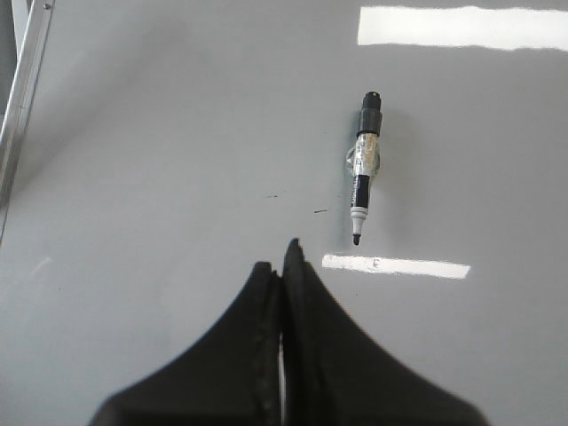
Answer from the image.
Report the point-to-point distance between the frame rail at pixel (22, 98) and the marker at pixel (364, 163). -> About 12.5 inches apart.
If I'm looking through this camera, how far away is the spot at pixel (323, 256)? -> 14.7 inches or so.
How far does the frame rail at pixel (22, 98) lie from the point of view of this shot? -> 15.9 inches, roughly.
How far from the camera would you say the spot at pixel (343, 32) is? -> Somewhere near 16.8 inches.
